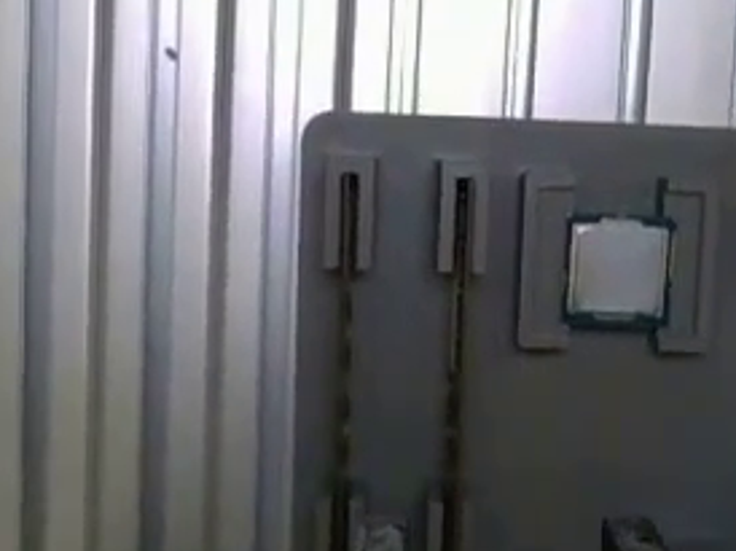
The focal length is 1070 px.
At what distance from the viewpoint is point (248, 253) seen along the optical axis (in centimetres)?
36.1

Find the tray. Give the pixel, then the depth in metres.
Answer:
(710, 436), 0.363 metres

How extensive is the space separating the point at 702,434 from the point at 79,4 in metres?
0.255

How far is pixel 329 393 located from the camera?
0.358 meters

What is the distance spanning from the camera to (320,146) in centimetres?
34.7

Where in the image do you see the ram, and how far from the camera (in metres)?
(452, 366), 0.354 metres

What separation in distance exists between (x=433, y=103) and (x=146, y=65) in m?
0.096

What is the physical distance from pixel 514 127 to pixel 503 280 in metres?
0.051

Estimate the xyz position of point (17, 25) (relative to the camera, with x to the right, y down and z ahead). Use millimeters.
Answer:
(-115, -82, 353)

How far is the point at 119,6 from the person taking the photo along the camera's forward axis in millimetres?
352

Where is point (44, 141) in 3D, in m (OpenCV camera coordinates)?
(-0.107, -0.045, 0.357)

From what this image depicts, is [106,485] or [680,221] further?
[106,485]

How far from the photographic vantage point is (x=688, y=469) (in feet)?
1.195

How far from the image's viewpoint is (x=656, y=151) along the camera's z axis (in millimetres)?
351

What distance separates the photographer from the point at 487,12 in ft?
1.159

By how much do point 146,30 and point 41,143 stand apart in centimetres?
5.1

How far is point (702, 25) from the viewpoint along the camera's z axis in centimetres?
35.4
